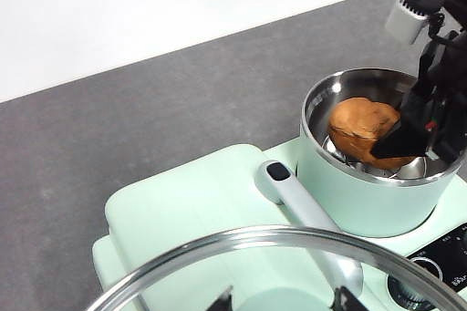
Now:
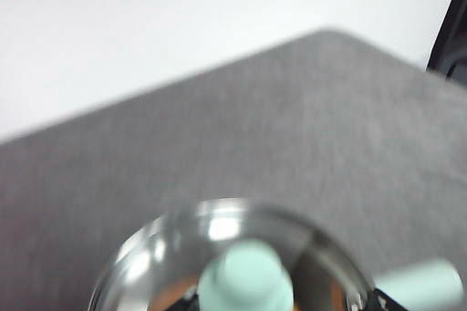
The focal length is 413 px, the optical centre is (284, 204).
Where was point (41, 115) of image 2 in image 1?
[234, 26]
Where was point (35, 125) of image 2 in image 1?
[229, 34]
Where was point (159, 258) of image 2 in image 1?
[336, 89]
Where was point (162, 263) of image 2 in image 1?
[337, 93]
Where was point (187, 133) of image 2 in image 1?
[335, 47]
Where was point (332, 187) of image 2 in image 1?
hidden
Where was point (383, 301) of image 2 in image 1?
on the gripper
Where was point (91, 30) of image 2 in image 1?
out of view
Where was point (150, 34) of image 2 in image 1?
out of view
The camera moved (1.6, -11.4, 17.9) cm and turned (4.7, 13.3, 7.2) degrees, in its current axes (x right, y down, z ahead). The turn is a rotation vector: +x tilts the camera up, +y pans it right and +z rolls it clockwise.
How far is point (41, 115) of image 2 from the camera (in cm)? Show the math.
Match in image 1: (234, 26)
Lens distortion: small
With the camera's turn undone = (234, 26) rotated by (-4.7, -13.3, -7.2) degrees = (114, 69)
Disparity in x = 114 − 41 = 73 px
Pixels from centre = 114 − 284 = -170 px
Depth = (focal length × move right − pixels from centre × move ahead) ÷ disparity = (413 × 1.6 − (-170) × 17.9) ÷ 73 = (660.8 − (-3043)) ÷ 73 = 3703.8 ÷ 73 = 50.7 cm
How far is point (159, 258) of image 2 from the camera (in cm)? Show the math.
Match in image 1: (336, 89)
Lens distortion: small
With the camera's turn undone = (336, 89) rotated by (-4.7, -13.3, -7.2) degrees = (227, 125)
Disparity in y = 125 − 258 = -133 px
Pixels from centre = 125 − 204 = -79 px
Depth = (focal length × move down − pixels from centre × move ahead) ÷ disparity = (413 × (-11.4) − (-79) × 17.9) ÷ (-133) = (-4708.2 − (-1414.1)) ÷ (-133) = -3294.1 ÷ (-133) = 24.8 cm
